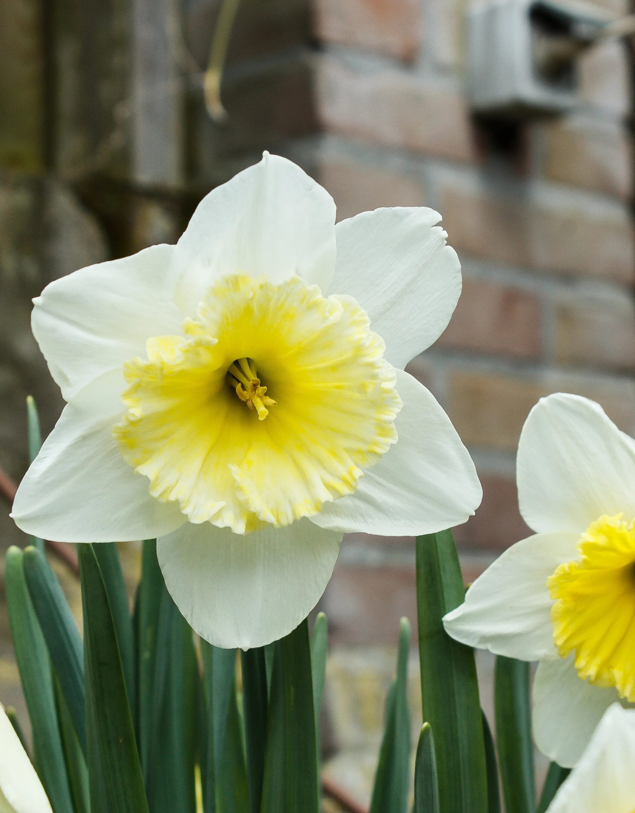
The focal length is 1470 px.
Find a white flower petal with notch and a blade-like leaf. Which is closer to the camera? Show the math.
White flower petal with notch: pixel (89, 478), depth: about 31.9 cm
Blade-like leaf: pixel (147, 646), depth: about 38.7 cm
Comparison: 31.9 < 38.7
Closer to the camera: white flower petal with notch
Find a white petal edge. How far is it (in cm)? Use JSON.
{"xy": [246, 580], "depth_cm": 32.2}
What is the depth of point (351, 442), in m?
0.332
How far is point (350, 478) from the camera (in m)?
0.324
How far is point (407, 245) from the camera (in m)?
0.332
